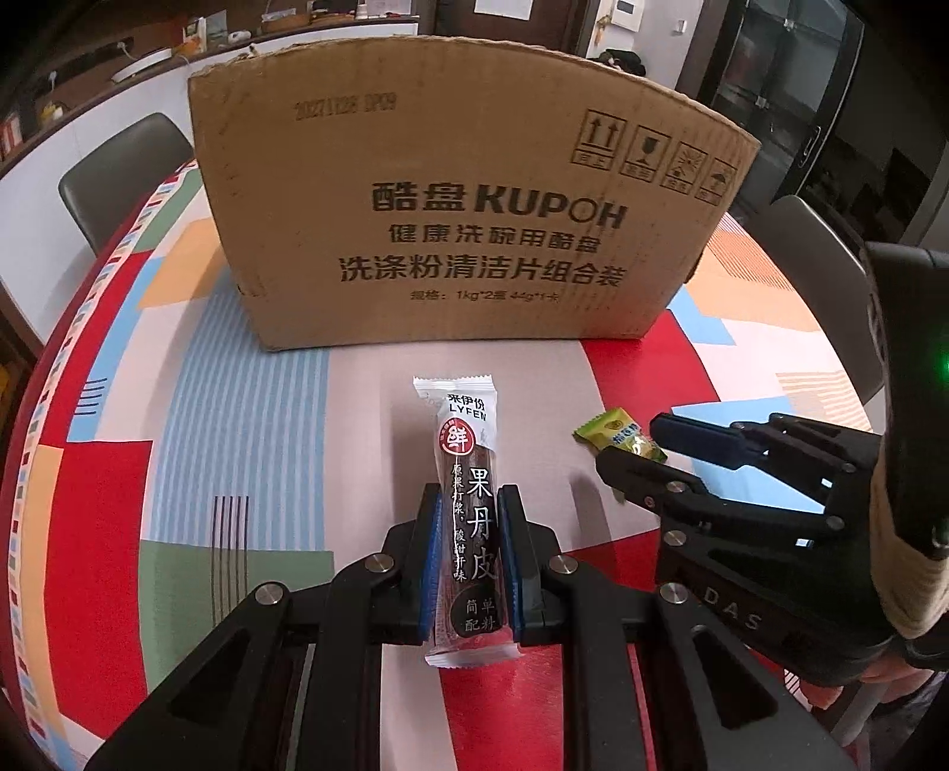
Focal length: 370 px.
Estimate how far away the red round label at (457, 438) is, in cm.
12.7
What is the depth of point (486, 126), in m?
0.092
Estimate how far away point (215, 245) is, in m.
0.222
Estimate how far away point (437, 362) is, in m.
0.186
